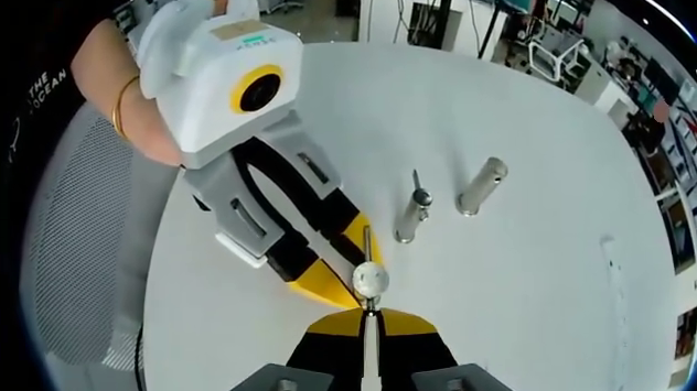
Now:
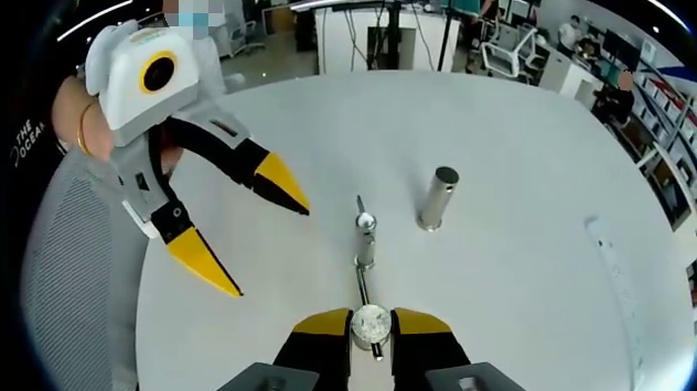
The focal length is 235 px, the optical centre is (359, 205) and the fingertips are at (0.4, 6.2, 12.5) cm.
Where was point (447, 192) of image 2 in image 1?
[495, 182]
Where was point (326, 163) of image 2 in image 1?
[371, 130]
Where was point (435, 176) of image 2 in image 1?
[485, 165]
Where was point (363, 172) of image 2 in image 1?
[406, 145]
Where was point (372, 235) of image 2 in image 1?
[426, 211]
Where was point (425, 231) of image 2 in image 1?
[461, 215]
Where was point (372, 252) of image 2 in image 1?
[414, 227]
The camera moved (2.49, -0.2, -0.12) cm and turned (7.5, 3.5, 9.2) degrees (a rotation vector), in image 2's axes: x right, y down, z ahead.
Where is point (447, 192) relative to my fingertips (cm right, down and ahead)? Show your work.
In image 1: (495, 182)
Lens distortion: too large to triangulate
Depth ≈ 16.8 cm
Right of the camera ≈ 6.7 cm
Down from the camera ≈ -1.0 cm
From the fingertips = (right, down, depth) - fingertips = (6.7, -1.0, 16.8) - (0.4, 6.2, 12.5) = (6.3, -7.2, 4.3) cm
Would closing now pinch that exact spot? no
